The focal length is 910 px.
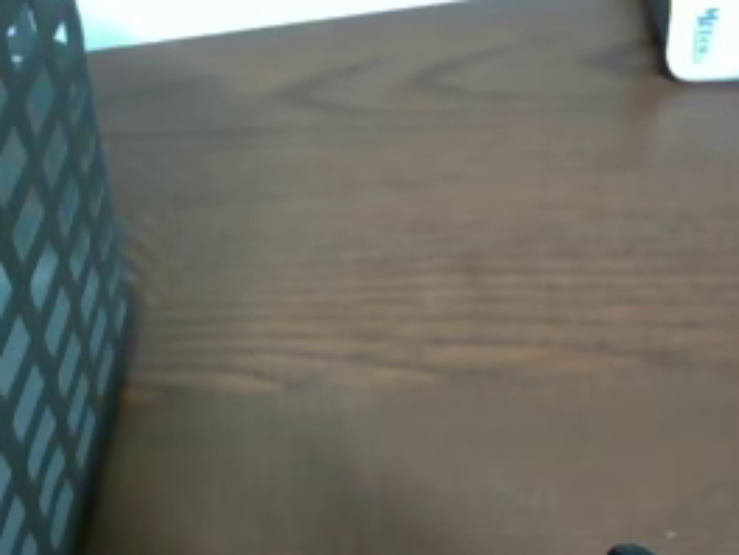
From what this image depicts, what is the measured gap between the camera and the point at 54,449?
1.033 ft

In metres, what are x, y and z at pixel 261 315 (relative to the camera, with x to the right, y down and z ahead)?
(-0.056, 0.019, 0.464)

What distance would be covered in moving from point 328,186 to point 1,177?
0.30 m

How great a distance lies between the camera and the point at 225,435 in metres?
0.41

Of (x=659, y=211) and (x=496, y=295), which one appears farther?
(x=659, y=211)

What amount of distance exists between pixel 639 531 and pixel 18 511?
0.773ft

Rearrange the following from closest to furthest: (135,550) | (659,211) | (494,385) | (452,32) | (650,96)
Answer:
(135,550), (494,385), (659,211), (650,96), (452,32)

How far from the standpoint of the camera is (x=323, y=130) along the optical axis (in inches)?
22.64

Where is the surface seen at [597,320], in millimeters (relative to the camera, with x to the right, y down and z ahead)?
(103, 20, 454)

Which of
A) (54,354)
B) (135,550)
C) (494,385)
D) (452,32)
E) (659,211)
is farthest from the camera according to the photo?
(452,32)

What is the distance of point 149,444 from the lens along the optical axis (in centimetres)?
40.9

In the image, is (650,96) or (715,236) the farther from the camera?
(650,96)

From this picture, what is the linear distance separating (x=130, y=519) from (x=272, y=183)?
9.09 inches

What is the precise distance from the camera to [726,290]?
46.5cm

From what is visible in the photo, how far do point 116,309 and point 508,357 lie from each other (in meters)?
0.18

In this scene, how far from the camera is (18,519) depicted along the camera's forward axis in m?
0.28

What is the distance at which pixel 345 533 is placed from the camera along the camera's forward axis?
1.235ft

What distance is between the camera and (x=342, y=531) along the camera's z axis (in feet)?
1.24

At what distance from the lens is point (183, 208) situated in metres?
0.53

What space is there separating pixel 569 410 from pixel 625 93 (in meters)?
0.24

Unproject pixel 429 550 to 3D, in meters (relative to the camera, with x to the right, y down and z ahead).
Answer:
(0.022, 0.107, 0.371)

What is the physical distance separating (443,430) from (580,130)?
0.23 meters

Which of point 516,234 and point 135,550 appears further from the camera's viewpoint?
point 516,234
